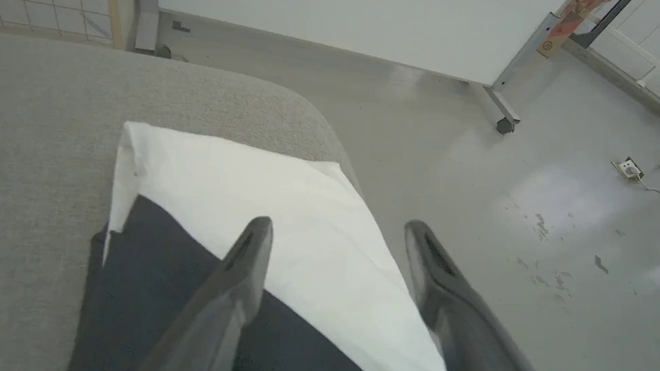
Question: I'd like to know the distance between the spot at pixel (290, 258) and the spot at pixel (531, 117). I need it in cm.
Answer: 147.0

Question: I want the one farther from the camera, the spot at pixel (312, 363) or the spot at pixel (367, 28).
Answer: spot at pixel (367, 28)

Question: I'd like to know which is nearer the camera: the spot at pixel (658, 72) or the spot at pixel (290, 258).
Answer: spot at pixel (290, 258)

